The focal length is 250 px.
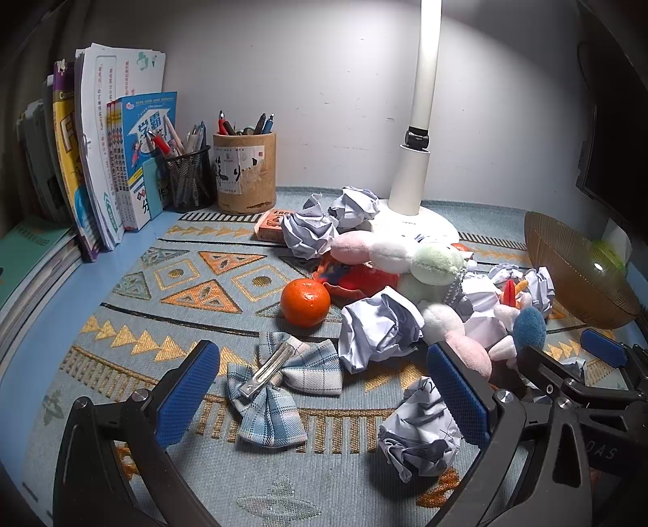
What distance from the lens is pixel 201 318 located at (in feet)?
0.63

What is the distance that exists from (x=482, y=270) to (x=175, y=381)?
340 mm

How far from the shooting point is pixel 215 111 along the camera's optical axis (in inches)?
13.08

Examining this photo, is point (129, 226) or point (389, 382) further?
point (129, 226)

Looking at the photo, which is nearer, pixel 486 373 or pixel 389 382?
pixel 486 373

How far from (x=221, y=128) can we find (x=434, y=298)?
346mm

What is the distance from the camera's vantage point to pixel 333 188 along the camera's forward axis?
417mm

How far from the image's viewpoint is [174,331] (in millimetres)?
177

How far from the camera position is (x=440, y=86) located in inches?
11.47

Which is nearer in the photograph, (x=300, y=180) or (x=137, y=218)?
(x=137, y=218)

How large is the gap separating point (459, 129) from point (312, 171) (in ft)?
0.90

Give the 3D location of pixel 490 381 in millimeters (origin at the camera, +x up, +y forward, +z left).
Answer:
(-89, 152, -136)

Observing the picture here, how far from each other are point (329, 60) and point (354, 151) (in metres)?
0.17

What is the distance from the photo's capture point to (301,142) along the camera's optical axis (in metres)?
0.37

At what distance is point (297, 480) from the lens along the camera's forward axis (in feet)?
0.33

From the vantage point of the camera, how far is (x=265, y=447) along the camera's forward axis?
111 mm

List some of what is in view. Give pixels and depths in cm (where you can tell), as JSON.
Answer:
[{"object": "small orange box", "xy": [273, 222]}, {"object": "crumpled paper ball", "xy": [420, 438], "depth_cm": 9.4}, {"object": "mesh pen cup", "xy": [190, 178]}, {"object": "plaid hair bow clip", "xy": [279, 384], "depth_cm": 15.2}, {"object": "bamboo pen holder", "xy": [245, 172], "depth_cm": 31.3}]

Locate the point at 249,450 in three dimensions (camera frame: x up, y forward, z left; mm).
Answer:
(-105, 113, 42)
